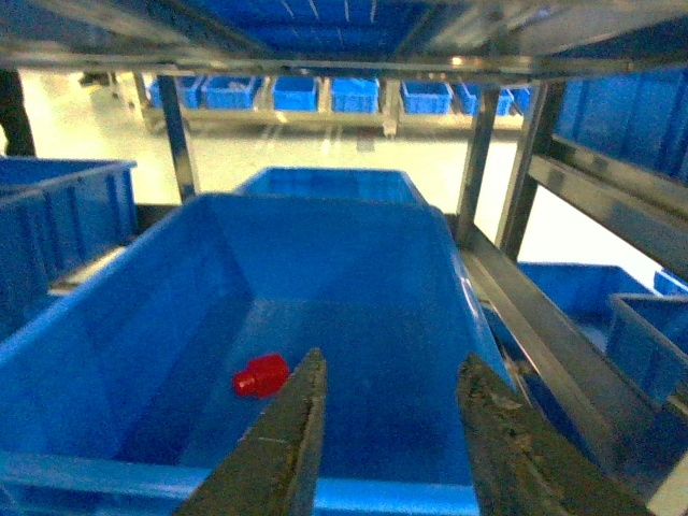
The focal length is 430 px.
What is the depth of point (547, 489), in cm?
6.2
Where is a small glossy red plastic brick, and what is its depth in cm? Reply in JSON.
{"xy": [266, 373], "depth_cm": 46.4}
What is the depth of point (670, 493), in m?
0.338
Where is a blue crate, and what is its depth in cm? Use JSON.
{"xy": [120, 403], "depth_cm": 38.9}
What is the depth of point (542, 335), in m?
0.643
